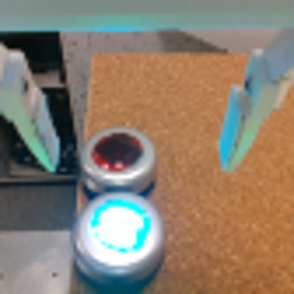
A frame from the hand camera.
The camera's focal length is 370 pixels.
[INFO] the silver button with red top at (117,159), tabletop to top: 4.1 centimetres
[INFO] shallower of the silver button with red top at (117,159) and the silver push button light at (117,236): the silver push button light
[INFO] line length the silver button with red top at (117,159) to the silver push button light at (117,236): 7.1 centimetres
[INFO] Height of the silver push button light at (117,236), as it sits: 4.2 centimetres
